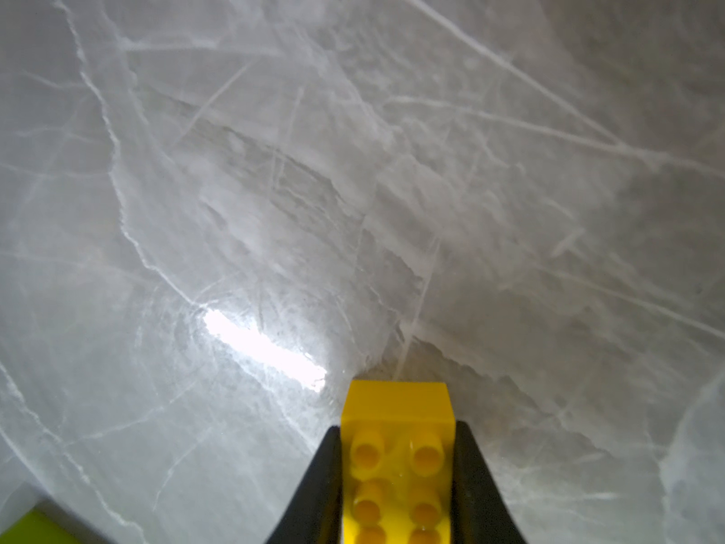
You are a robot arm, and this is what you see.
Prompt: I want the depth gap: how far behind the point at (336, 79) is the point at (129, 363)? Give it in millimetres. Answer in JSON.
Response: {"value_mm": 25}

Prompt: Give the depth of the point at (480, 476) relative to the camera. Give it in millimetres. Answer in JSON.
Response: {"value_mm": 71}

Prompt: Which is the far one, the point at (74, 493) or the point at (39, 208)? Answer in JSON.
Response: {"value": "point at (74, 493)"}

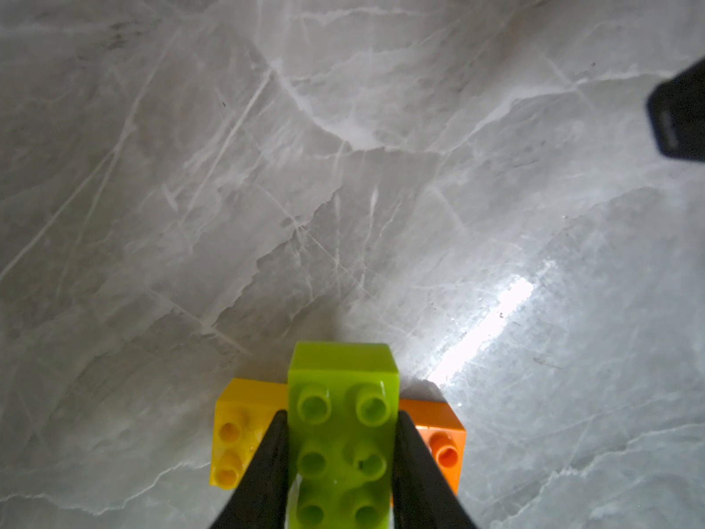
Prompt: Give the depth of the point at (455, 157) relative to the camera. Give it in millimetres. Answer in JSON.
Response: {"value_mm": 126}

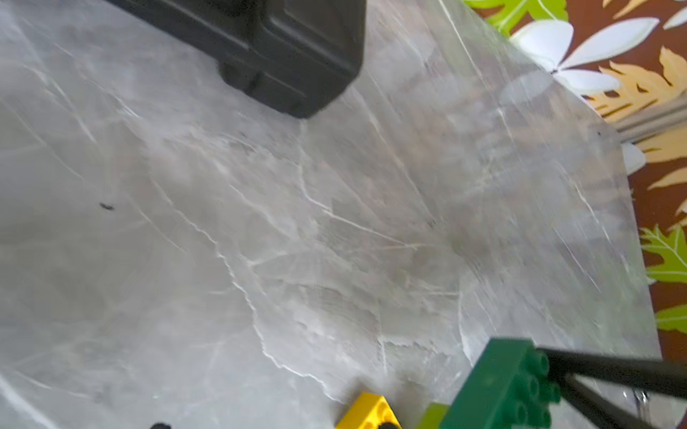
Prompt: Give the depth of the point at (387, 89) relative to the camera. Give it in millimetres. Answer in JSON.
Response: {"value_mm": 349}

